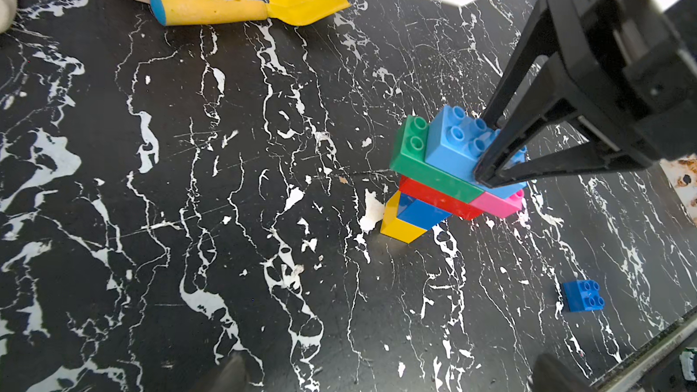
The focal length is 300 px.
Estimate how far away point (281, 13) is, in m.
0.33
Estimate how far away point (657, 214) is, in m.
0.52
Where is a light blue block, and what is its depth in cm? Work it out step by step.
Location: (461, 136)
Opposite edges: (465, 180), (490, 129)
Size in the image = sqrt((490 - 465)^2 + (180 - 129)^2) = 57 px
Actual size: about 3.4 cm
Depth = focal length * actual size / size in the image = 300 * 3.4 / 57 = 17.9 cm
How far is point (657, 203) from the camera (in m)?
0.53
